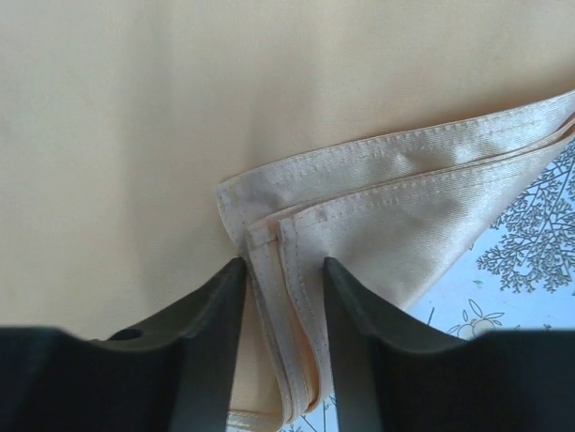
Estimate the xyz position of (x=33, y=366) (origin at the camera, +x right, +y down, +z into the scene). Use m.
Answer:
(-0.022, 0.013, 0.031)

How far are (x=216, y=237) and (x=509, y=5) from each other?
13.9 centimetres

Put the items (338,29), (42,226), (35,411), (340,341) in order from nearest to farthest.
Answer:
(35,411), (340,341), (338,29), (42,226)

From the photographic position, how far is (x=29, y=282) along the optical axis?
15.5 centimetres

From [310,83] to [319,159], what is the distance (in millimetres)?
28

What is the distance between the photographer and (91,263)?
15.3cm

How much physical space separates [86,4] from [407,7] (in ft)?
0.38

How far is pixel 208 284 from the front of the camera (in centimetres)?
11.1

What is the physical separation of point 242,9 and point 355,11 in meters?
0.04

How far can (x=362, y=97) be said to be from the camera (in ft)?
0.44

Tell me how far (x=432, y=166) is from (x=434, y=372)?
0.11 m

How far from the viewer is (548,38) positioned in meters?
0.14

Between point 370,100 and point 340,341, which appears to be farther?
point 370,100

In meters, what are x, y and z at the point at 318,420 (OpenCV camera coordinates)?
(0.015, 0.096, 0.171)

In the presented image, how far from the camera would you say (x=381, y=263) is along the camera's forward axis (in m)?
0.15

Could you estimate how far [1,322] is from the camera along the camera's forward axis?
160 millimetres

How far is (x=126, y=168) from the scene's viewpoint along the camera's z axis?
5.75 inches

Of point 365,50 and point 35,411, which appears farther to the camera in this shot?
point 365,50

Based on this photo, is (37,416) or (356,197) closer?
(37,416)

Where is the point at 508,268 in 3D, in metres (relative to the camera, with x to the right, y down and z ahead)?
(0.094, 0.022, 0.155)

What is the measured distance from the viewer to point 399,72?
0.439 ft

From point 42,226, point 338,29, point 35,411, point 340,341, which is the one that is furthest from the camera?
point 42,226

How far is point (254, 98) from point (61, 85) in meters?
0.07
